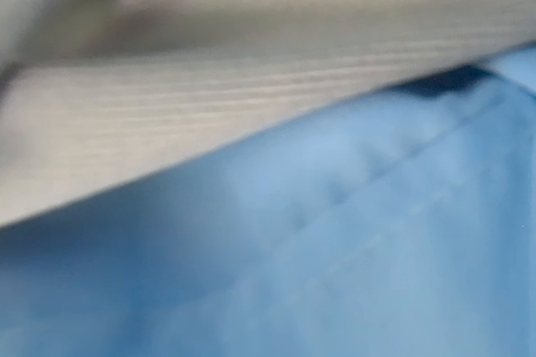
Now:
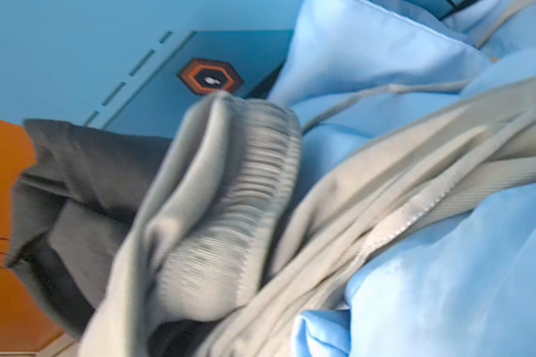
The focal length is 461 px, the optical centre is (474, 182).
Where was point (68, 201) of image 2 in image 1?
out of view
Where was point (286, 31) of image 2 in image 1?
out of view
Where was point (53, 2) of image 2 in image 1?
out of view
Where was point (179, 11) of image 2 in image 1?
out of view
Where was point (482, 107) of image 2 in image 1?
out of view
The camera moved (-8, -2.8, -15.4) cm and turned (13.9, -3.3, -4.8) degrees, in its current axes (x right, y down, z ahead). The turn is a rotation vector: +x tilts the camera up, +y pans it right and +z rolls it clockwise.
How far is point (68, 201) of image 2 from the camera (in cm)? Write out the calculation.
In image 1: out of view, so can't triangulate
Depth: about 25.1 cm
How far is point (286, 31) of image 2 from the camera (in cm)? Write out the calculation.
In image 1: out of view, so can't triangulate
Depth: about 36.1 cm
